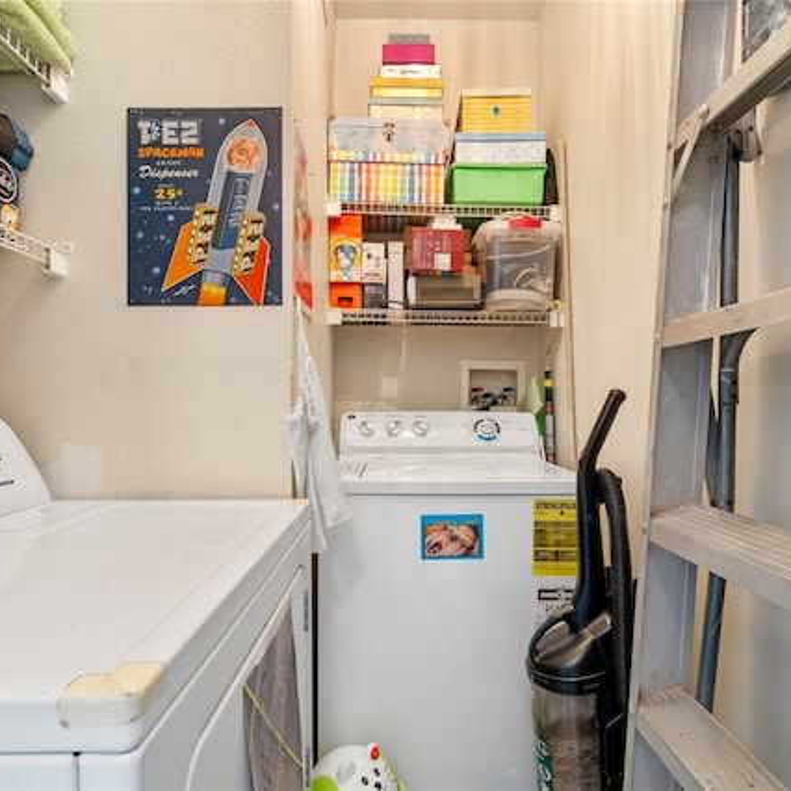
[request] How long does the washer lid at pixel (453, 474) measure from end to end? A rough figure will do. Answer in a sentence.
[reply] Measured along its longest side, the washer lid at pixel (453, 474) is about 2 feet.
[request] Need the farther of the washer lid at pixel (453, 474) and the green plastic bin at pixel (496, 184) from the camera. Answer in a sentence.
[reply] Of the washer lid at pixel (453, 474) and the green plastic bin at pixel (496, 184), the one with the larger depth is the green plastic bin.
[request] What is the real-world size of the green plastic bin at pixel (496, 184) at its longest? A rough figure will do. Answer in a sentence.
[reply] Measured end to end, the green plastic bin at pixel (496, 184) is approximately 1 foot.
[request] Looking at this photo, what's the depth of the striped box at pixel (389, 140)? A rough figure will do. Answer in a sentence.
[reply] Measured from the camera, the striped box at pixel (389, 140) is 7 feet away.
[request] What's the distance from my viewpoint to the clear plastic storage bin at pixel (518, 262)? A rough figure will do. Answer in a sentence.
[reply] The range from the camera to the clear plastic storage bin at pixel (518, 262) is 7 feet.
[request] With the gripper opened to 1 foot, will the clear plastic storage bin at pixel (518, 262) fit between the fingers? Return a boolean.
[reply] true
